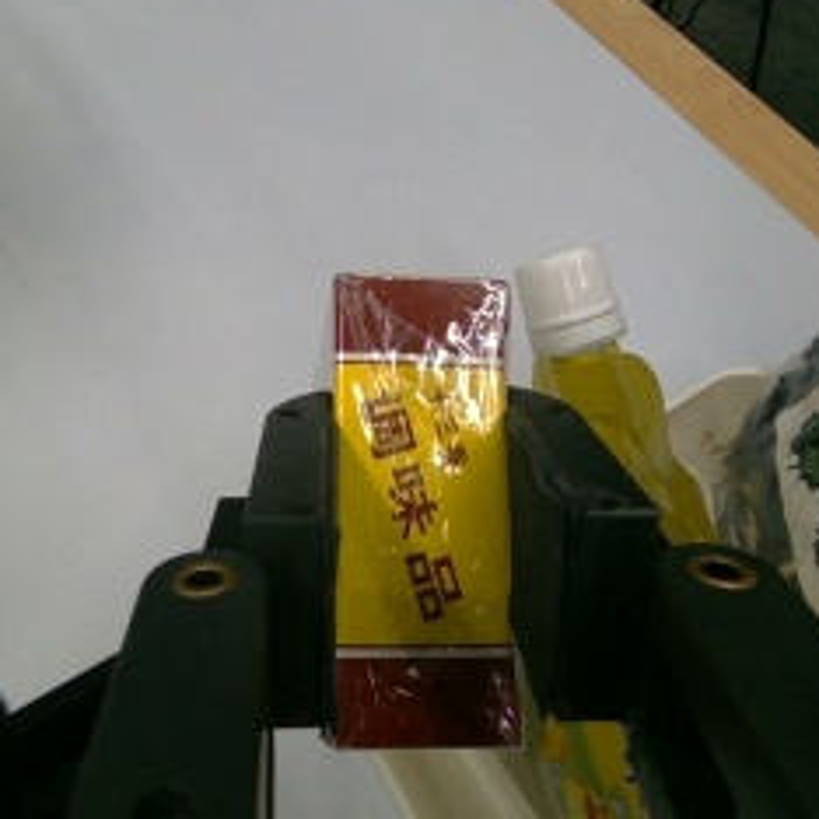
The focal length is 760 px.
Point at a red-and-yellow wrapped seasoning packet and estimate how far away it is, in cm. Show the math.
Position in the image: (421, 505)
Endpoints: (427, 281), (427, 747)
Size in the image = 747 - 281 = 466 px
Physical size ~ 6.0 cm
Depth = focal length * physical size / size in the image = 760 * 6.0 / 466 = 9.8 cm
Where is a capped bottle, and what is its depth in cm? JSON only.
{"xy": [579, 337], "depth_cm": 16.3}
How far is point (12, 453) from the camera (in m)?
0.355
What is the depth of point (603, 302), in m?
0.164
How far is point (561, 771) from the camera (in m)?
0.218
